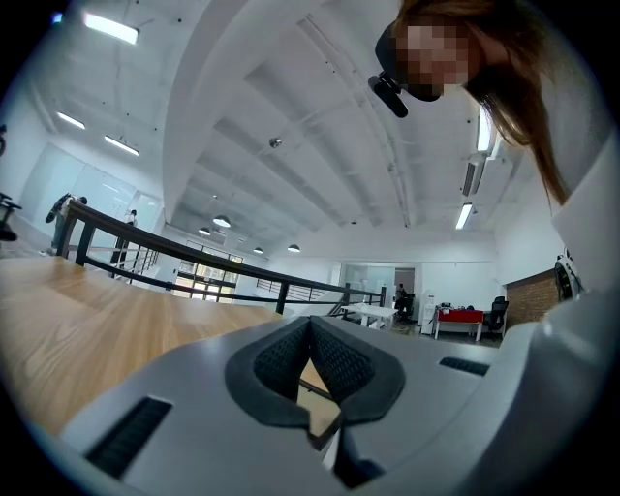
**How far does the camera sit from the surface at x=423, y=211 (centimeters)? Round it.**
About 399 cm from the camera.

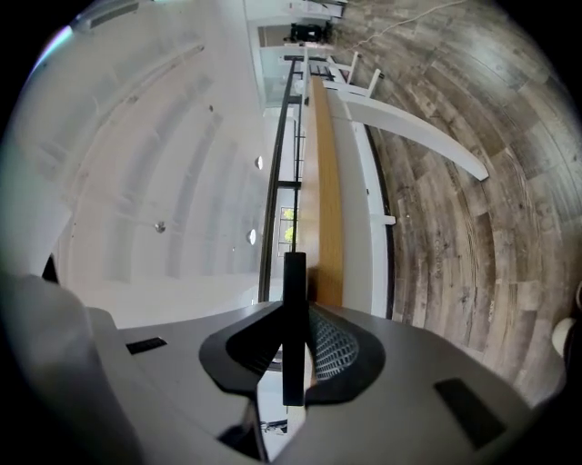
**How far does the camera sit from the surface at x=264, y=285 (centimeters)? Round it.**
About 98 cm from the camera.

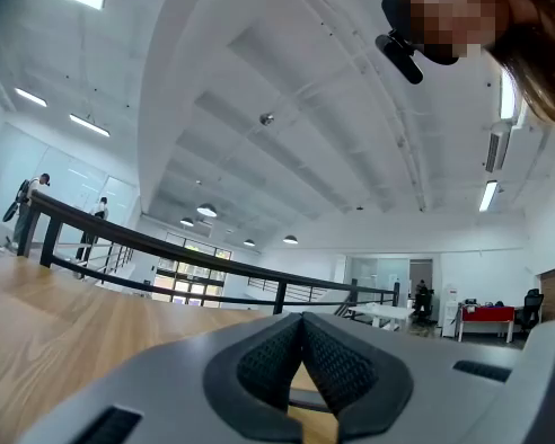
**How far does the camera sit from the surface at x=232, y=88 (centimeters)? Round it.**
About 262 cm from the camera.

